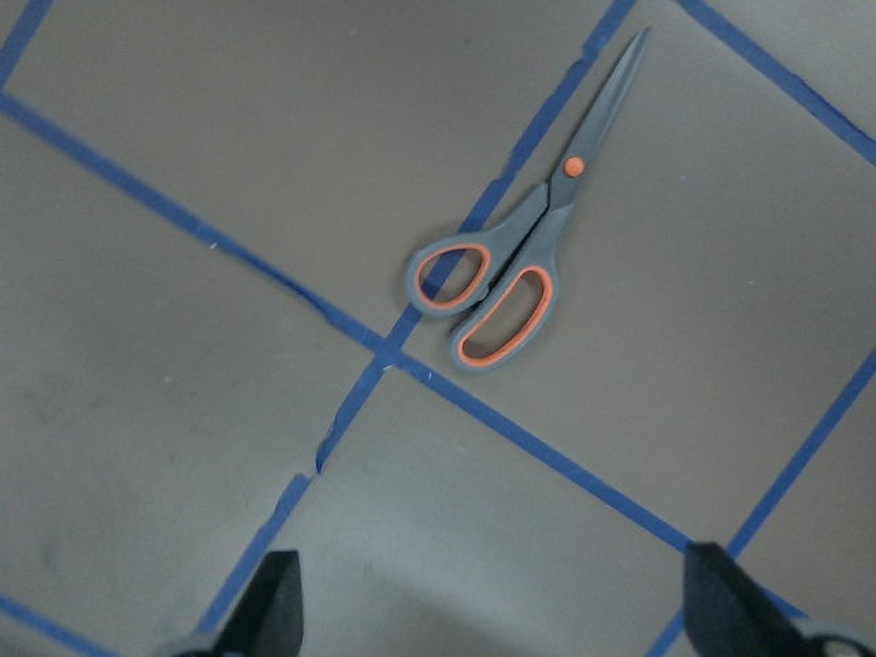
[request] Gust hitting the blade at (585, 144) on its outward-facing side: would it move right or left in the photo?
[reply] left
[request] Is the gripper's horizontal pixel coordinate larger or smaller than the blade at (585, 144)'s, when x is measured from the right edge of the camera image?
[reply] larger
